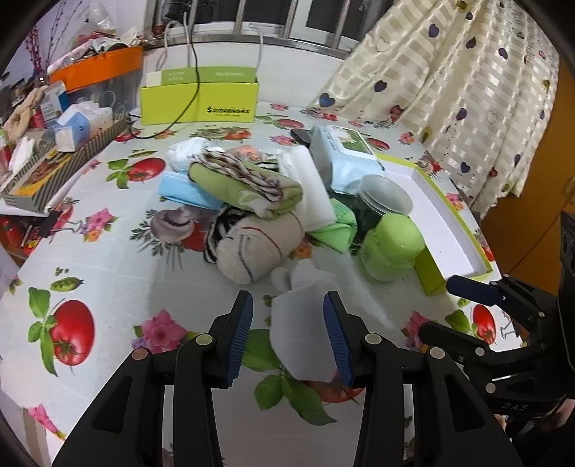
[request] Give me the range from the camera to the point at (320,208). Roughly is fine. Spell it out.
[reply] two hundred thirty-one millimetres
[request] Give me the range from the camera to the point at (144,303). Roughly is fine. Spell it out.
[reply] one hundred fifty-nine millimetres
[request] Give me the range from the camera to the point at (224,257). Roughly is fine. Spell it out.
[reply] one hundred sixty-eight millimetres
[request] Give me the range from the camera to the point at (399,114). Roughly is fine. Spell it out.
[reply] five hundred fifty-nine millimetres
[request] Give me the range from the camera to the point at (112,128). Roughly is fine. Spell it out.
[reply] three hundred fifteen millimetres
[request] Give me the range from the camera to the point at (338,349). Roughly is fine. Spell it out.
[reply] eighty-four millimetres
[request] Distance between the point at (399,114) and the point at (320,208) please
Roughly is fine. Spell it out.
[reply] five hundred ninety-five millimetres
